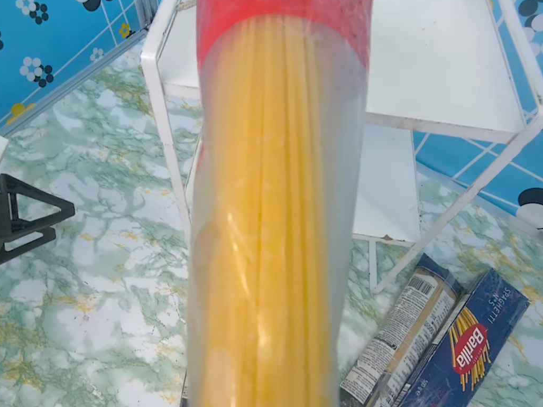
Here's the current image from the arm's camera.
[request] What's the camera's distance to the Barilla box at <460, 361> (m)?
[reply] I'd estimate 0.472 m.
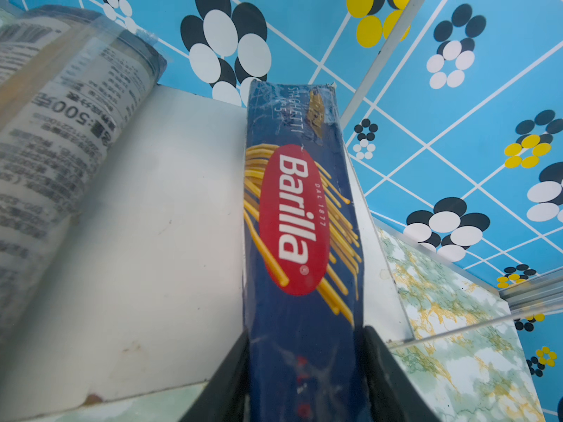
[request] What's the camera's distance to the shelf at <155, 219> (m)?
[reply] I'd estimate 0.140 m.
